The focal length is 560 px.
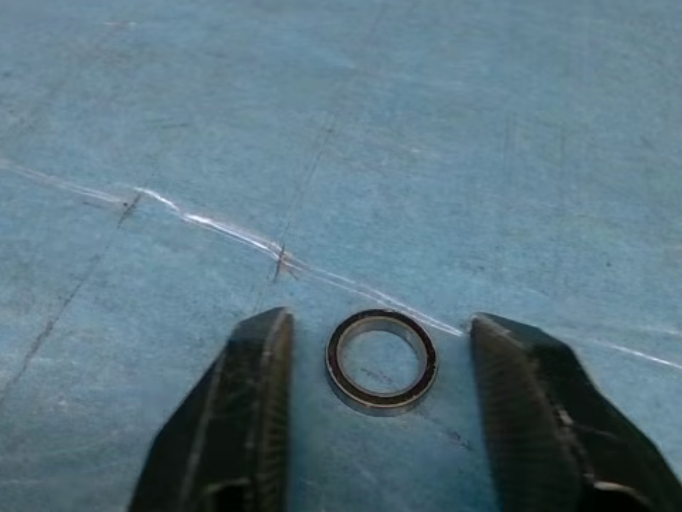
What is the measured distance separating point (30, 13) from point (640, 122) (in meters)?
0.185

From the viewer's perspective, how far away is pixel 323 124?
0.147m

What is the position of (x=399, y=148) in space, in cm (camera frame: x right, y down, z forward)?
(1.5, -2.7, 14.3)

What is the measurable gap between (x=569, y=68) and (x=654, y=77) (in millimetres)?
25

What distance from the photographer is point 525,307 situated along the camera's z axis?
4.50 inches

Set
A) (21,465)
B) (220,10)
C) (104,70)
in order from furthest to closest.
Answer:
(220,10), (104,70), (21,465)

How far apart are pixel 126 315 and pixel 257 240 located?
31 millimetres

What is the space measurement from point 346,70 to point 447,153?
0.142ft

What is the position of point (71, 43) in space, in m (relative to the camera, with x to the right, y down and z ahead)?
(-0.081, -0.064, 0.165)

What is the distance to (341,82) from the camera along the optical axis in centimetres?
15.9

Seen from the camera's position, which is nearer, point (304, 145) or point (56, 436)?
point (56, 436)

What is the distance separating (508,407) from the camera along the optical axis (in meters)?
0.081

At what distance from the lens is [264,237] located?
0.400ft

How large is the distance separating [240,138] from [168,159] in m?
0.019

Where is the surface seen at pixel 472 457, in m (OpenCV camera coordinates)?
(0.022, 0.034, 0.094)

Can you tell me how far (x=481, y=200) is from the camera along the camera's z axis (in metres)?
0.132

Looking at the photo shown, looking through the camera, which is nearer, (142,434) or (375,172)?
(142,434)

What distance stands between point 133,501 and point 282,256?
0.066 m

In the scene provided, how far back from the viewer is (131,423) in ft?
0.309

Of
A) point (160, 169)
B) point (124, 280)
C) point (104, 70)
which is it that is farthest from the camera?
point (104, 70)

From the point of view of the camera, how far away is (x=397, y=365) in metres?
0.101

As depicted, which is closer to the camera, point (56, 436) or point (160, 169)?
point (56, 436)

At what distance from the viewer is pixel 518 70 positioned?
0.554ft
